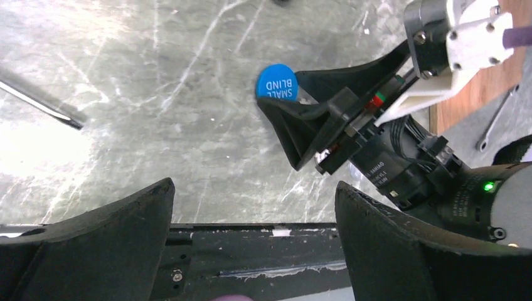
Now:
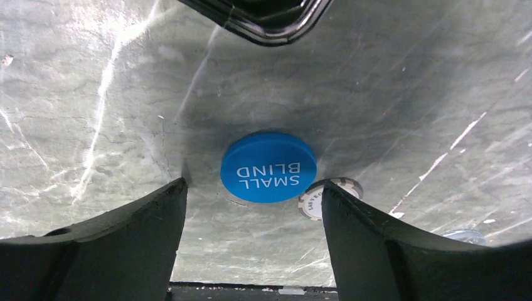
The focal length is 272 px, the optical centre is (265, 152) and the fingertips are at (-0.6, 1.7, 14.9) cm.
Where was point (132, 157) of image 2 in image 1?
[208, 75]
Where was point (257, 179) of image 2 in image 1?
[275, 92]
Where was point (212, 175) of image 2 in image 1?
[245, 92]
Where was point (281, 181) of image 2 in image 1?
[284, 93]
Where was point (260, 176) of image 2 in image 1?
[276, 89]
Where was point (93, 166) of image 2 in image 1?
[184, 81]
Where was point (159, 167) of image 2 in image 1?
[219, 84]
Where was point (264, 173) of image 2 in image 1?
[277, 87]
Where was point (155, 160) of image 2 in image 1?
[219, 79]
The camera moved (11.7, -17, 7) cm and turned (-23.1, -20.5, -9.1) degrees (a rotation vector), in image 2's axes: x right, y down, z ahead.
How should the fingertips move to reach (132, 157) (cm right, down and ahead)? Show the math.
Match in image 1: (208, 75)
Lens distortion: small
With the camera's turn undone = (208, 75) rotated by (23.1, 20.5, 9.1) degrees = (332, -70)
Parallax in y = -70 − 157 = -227 px
Pixels from centre = -70 − 152 = -222 px
Depth = (focal length × move down − pixels from centre × move ahead) ÷ parallax = (272 × (-17) − (-222) × 7) ÷ (-227) = (-4624 − (-1554)) ÷ (-227) = -3070 ÷ (-227) = 13.5 cm
Right of the camera = (x − centre x) × depth ÷ focal length = (132 − 265) × 13.5 ÷ 272 = -6.6 cm
Down from the camera = (y − centre y) × depth ÷ focal length = (157 − 152) × 13.5 ÷ 272 = 0.2 cm
From the fingertips = (right, down, depth) − fingertips = (-6.6, 0.2, 13.5) − (-0.6, 1.7, 14.9) = (-6.0, -1.5, -1.4) cm
Between the fingers? no
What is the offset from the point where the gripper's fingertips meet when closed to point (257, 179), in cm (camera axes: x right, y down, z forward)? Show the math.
Match in image 1: (275, 92)
Lens distortion: small
With the camera's turn undone = (275, 92) rotated by (23.1, 20.5, 9.1) degrees = (417, -45)
Parallax in y = -45 − 179 = -224 px
Pixels from centre = -45 − 152 = -197 px
Depth = (focal length × move down − pixels from centre × move ahead) ÷ parallax = (272 × (-17) − (-197) × 7) ÷ (-224) = (-4624 − (-1379)) ÷ (-224) = -3245 ÷ (-224) = 14.5 cm
Right of the camera = (x − centre x) × depth ÷ focal length = (257 − 265) × 14.5 ÷ 272 = -0.4 cm
Down from the camera = (y − centre y) × depth ÷ focal length = (179 − 152) × 14.5 ÷ 272 = 1.4 cm
From the fingertips = (right, down, depth) − fingertips = (-0.4, 1.4, 14.5) − (-0.6, 1.7, 14.9) = (0.2, -0.3, -0.4) cm
Between the fingers? yes
